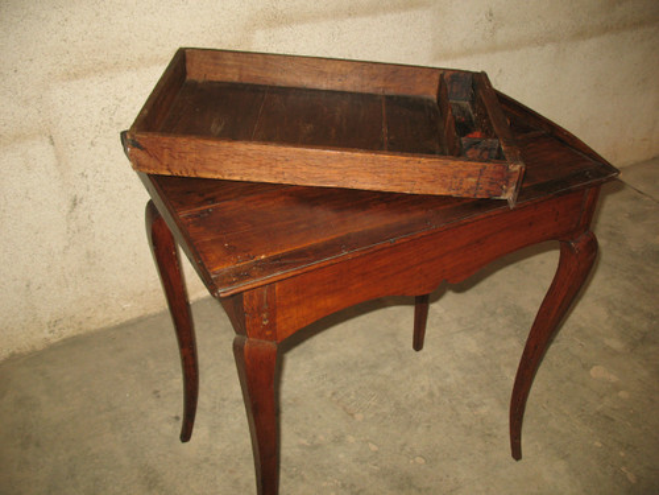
Q1. The wooden tray top length? In metres, please. Number only.
A1. 0.62

Q2. Distance from the curved wooden leg located at 175,309 to the wooden tray top located at 326,124? In metres, please. Number only.
A2. 0.46

